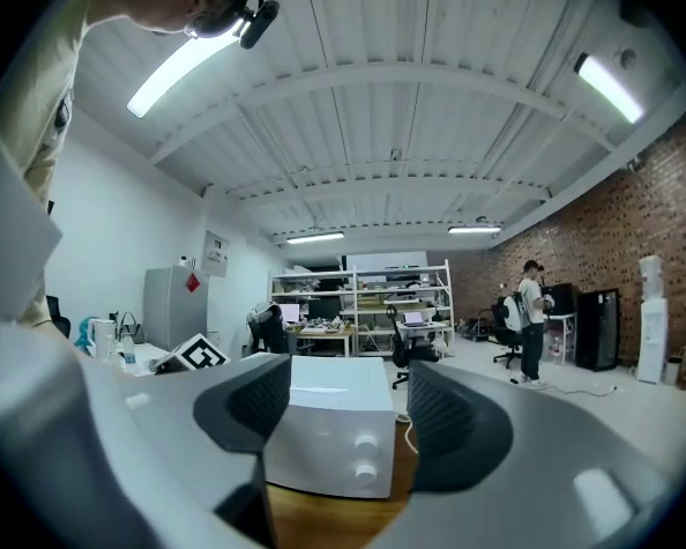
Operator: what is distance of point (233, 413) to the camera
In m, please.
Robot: 0.048 m.
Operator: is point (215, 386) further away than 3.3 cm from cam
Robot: Yes.
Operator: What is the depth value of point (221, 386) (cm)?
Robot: 4.8 cm.
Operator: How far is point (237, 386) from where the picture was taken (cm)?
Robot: 5.2 cm.
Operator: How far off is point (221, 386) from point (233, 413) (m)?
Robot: 0.012 m.
